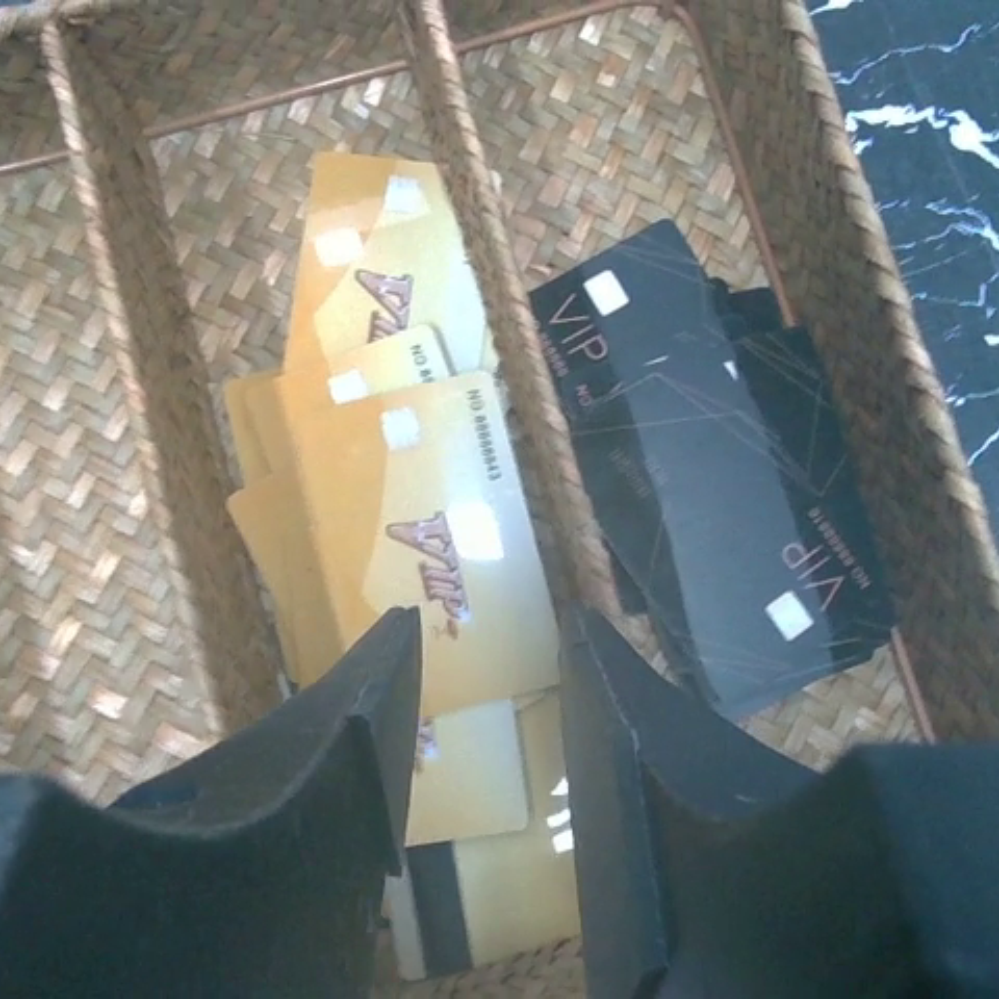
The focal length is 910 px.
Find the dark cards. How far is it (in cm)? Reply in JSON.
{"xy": [721, 502], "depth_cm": 24.1}
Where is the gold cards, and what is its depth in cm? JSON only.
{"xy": [419, 502], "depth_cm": 24.0}
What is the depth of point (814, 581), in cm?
23.9
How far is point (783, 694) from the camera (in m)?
0.239
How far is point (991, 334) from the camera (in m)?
0.261
